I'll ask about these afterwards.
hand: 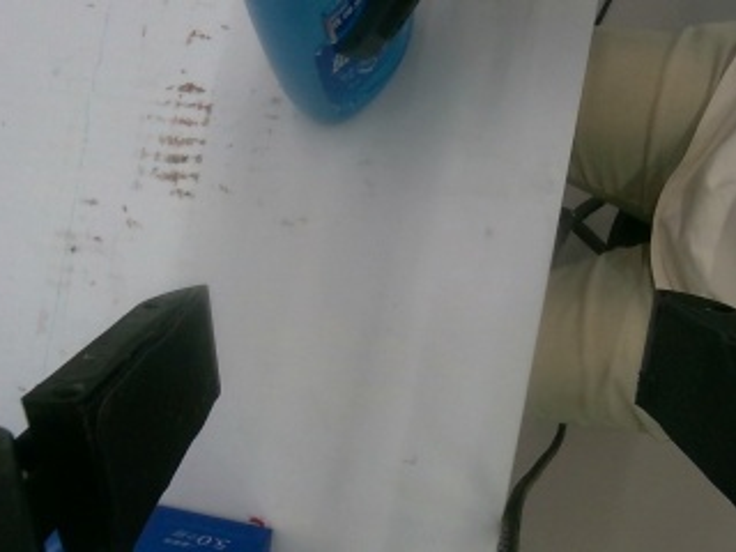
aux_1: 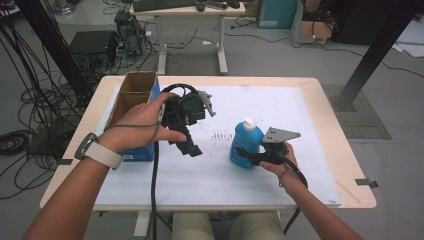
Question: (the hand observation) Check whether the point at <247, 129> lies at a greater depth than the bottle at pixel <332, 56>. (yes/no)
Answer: yes

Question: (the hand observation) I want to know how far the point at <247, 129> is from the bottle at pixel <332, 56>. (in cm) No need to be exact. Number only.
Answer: 11

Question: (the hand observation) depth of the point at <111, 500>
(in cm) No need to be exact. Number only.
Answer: 6

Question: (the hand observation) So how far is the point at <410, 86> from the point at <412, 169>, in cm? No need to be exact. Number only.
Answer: 5

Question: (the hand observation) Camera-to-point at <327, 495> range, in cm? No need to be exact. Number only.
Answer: 31

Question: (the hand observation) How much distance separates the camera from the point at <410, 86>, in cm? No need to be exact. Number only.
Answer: 31

